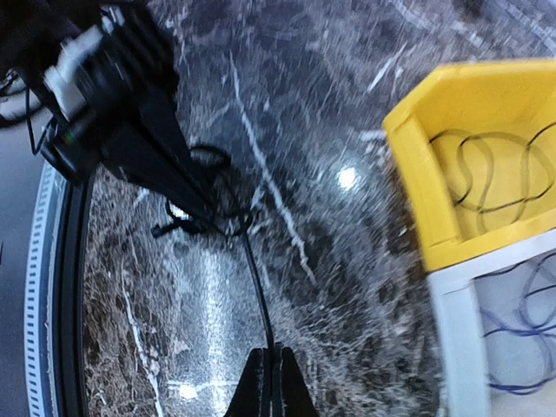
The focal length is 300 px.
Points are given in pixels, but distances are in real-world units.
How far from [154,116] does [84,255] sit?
21.3 cm

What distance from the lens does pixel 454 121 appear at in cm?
20.4

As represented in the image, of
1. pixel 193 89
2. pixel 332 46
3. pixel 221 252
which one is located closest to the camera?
pixel 221 252

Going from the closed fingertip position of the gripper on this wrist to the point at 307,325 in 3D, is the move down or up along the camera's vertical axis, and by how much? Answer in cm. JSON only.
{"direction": "down", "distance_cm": 3.4}

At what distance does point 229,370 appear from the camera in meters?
0.21

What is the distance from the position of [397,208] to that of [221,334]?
0.17 meters

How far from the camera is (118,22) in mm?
76

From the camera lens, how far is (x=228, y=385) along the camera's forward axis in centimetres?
20.6

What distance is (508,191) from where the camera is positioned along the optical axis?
19.3 cm

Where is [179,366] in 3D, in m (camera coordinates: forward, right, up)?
(0.220, -0.076, -0.132)

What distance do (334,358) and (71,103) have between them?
0.23m

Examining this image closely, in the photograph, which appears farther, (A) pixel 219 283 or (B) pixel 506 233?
(A) pixel 219 283

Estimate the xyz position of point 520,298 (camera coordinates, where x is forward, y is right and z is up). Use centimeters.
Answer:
(16.5, 19.3, -6.9)

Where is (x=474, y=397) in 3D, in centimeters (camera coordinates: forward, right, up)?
(12.6, 12.5, -11.5)

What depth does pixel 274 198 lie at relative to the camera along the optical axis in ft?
0.81

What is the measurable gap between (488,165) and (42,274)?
0.49 metres

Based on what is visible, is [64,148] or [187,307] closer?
[64,148]

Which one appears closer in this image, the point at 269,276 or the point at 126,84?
the point at 126,84

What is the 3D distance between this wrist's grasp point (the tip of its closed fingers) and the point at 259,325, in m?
0.13

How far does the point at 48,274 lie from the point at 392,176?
388 mm

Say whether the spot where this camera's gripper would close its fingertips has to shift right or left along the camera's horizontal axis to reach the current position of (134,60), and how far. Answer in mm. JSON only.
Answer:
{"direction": "left", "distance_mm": 44}

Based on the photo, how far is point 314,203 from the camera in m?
0.24

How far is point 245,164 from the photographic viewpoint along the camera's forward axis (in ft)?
0.87

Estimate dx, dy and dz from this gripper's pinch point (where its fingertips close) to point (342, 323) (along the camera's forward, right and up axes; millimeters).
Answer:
(109, 53, -31)

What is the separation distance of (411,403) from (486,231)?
14.2 centimetres

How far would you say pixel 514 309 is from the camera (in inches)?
6.46

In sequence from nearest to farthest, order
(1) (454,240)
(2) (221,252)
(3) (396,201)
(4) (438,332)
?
(1) (454,240), (4) (438,332), (3) (396,201), (2) (221,252)
